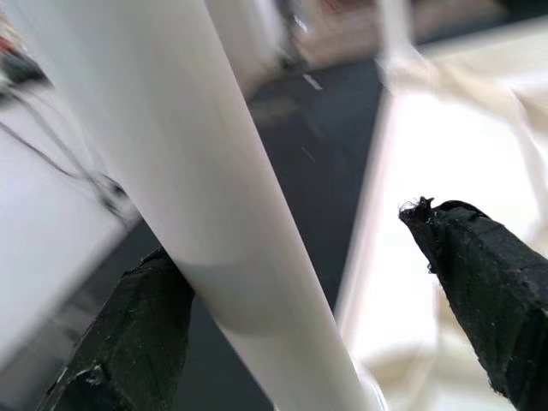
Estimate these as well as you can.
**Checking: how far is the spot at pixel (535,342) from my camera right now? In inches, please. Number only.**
2.4

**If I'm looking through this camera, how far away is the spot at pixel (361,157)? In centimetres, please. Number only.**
46.0

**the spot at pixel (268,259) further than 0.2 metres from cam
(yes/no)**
No

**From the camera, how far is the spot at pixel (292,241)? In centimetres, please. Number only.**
8.0

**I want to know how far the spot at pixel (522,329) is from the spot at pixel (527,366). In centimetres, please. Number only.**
0.7

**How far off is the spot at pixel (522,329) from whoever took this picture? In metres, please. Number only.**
0.061

